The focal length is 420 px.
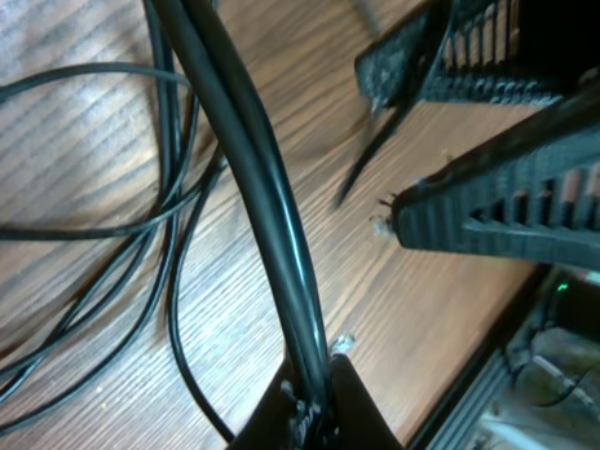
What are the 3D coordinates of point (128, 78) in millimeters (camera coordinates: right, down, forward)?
(-78, -67, 196)

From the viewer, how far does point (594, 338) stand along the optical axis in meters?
0.394

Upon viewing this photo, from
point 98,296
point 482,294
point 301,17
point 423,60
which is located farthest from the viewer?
point 482,294

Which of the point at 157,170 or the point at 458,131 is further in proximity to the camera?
the point at 458,131

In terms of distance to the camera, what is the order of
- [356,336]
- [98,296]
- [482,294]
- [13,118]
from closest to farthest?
[13,118] → [98,296] → [356,336] → [482,294]

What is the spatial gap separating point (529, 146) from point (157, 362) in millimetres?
222

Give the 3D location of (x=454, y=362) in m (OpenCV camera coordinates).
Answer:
(0.158, 0.140, 0.418)

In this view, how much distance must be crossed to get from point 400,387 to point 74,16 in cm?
35.7

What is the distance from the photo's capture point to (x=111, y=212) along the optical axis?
206 millimetres

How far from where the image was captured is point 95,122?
0.192m

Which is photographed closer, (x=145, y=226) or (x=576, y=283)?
(x=145, y=226)

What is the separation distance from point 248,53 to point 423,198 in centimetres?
17.0

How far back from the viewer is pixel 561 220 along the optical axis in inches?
3.33

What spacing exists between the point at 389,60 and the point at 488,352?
0.397m

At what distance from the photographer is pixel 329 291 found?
297 millimetres

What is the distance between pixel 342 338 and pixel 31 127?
234mm

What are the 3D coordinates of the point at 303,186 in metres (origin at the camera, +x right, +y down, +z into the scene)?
(0.002, -0.024, 0.264)

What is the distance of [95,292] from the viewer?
21.0 centimetres

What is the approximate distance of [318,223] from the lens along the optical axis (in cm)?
27.7

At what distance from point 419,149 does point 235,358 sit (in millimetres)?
200

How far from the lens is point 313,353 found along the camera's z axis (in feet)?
0.208

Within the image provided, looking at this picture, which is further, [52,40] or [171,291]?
[171,291]

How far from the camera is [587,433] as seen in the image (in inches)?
49.22
